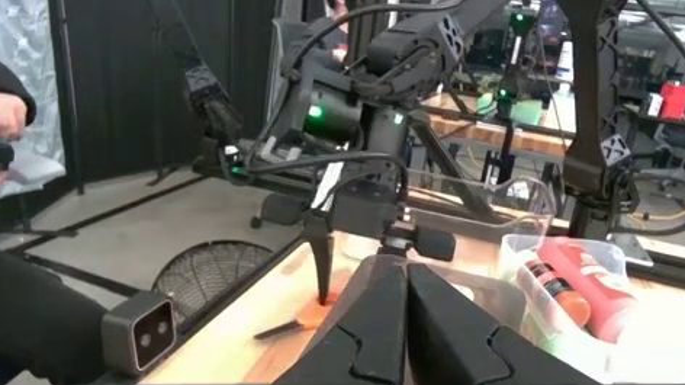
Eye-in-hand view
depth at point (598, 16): 502 mm
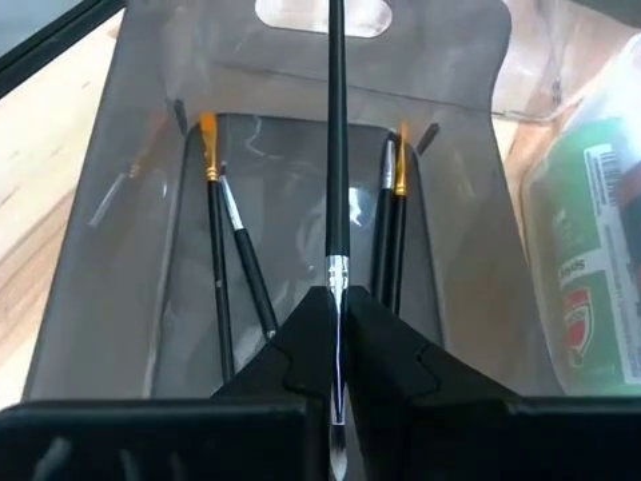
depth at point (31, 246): 179 mm
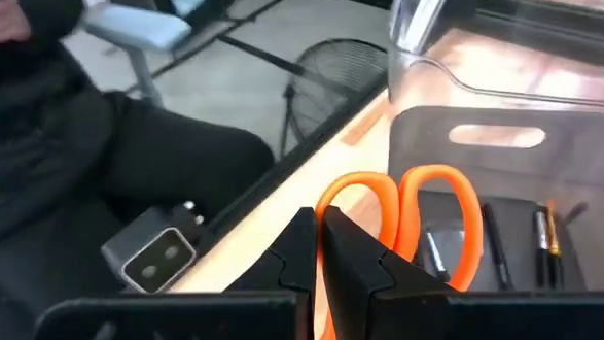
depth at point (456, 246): 241 mm
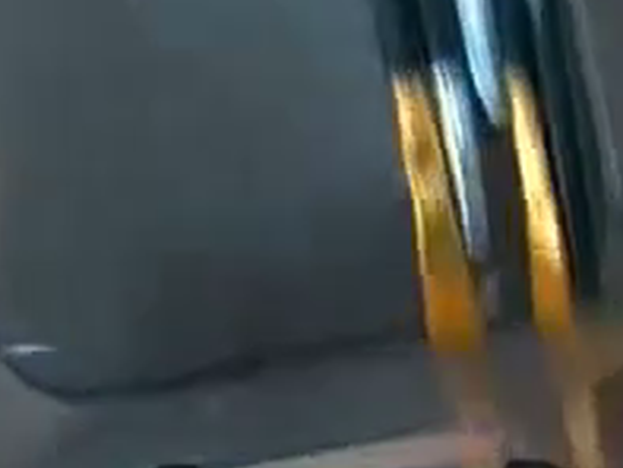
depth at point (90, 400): 193 mm
